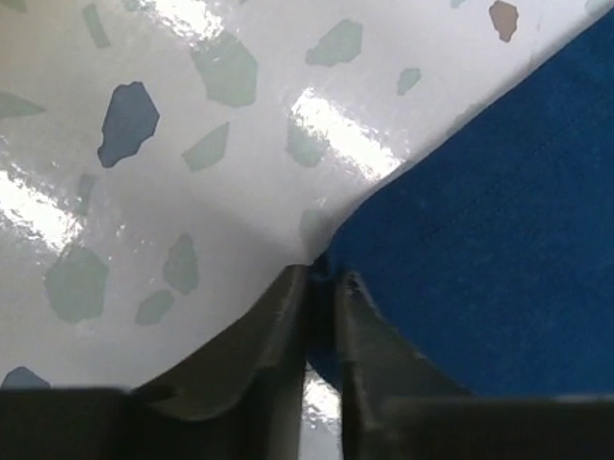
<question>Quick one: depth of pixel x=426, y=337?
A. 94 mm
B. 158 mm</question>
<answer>B. 158 mm</answer>
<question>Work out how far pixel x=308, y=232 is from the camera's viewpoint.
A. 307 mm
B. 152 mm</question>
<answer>B. 152 mm</answer>
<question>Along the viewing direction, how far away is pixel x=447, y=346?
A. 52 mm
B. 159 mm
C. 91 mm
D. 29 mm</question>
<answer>B. 159 mm</answer>
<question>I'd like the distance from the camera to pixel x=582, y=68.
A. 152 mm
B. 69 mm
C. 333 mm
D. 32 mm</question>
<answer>A. 152 mm</answer>
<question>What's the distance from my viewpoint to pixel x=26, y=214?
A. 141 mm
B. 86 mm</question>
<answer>A. 141 mm</answer>
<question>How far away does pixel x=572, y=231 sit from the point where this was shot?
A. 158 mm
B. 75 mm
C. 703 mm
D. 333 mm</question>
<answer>A. 158 mm</answer>
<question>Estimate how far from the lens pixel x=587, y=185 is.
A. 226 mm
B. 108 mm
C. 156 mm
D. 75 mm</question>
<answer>C. 156 mm</answer>
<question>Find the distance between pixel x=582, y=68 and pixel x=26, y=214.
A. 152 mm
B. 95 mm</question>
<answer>A. 152 mm</answer>
